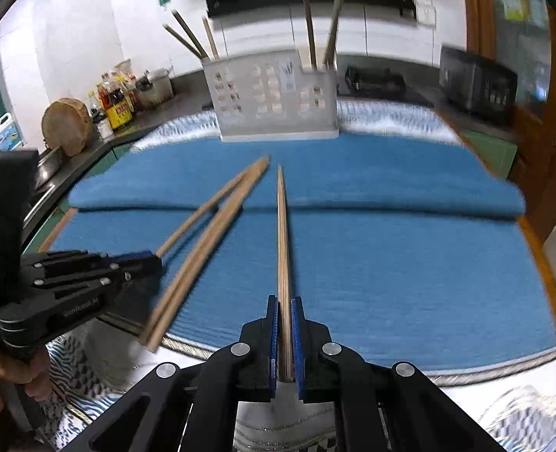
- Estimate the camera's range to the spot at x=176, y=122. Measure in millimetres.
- 533 mm
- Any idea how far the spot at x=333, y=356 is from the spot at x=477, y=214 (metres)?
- 0.230 m
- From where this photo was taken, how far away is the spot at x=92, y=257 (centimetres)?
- 15.5 cm
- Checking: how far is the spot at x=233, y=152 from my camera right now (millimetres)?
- 334 mm
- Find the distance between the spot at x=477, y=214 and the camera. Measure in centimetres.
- 18.6 cm
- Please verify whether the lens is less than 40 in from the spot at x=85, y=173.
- yes
